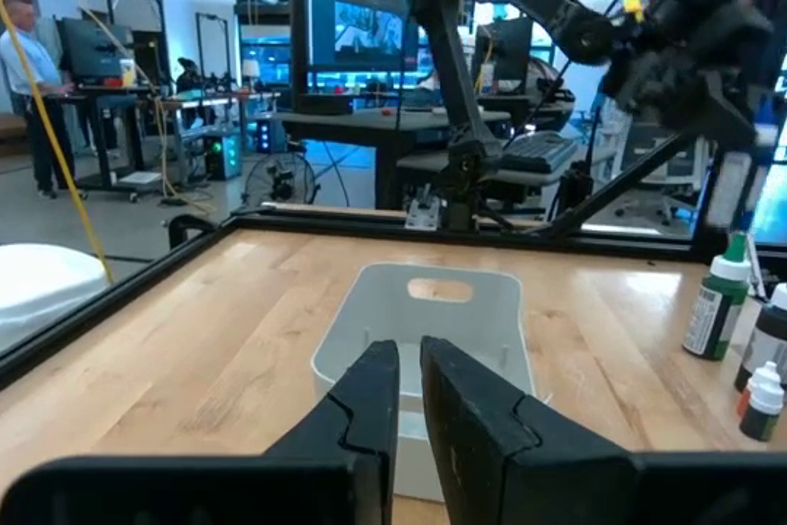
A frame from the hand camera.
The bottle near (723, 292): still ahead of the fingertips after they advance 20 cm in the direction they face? Yes.
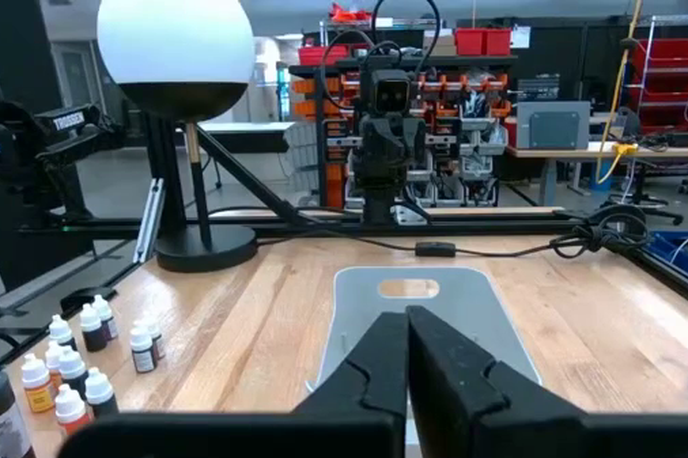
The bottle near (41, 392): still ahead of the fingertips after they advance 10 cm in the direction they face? Yes.
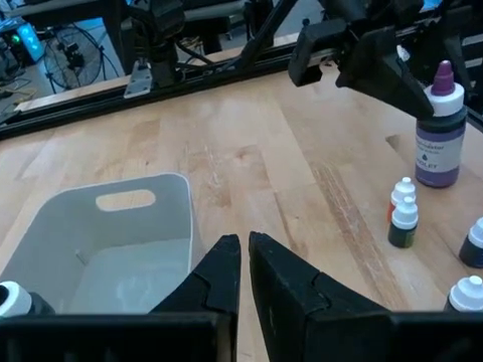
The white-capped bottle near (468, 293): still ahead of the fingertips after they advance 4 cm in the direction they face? Yes.
